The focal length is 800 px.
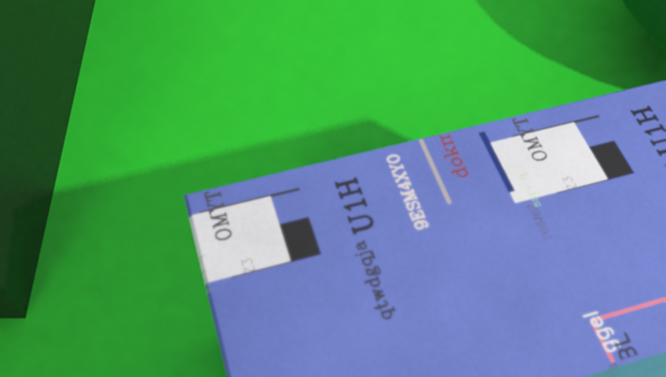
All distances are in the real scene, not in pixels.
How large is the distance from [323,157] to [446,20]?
3.23 inches

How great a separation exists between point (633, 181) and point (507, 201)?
0.096 feet

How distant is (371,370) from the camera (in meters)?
0.15

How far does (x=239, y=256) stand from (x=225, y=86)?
0.14 metres

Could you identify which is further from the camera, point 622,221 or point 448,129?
point 448,129

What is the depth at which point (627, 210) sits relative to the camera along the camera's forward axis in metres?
0.17

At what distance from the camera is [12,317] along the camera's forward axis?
0.24 m

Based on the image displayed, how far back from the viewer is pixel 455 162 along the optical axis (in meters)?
0.18

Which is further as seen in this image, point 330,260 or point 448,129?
point 448,129

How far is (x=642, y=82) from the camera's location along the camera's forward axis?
0.30 metres

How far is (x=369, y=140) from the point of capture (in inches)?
11.01

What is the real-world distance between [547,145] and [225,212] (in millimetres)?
75

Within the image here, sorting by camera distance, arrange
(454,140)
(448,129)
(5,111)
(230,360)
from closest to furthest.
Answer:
(230,360)
(454,140)
(5,111)
(448,129)

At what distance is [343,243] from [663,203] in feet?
0.23

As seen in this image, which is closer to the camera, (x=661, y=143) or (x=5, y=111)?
(x=661, y=143)

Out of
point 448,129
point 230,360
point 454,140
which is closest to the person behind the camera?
point 230,360

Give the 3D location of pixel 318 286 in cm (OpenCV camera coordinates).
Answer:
(-0.3, 2.0, 16.3)

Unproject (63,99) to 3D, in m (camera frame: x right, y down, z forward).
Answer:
(-0.093, -0.031, 0.276)

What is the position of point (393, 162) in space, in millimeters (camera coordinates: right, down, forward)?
(14, -6, 181)

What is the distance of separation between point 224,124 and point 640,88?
144mm

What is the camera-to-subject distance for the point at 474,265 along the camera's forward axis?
6.56 inches

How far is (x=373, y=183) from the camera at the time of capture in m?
0.18

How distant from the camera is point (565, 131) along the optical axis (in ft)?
0.61
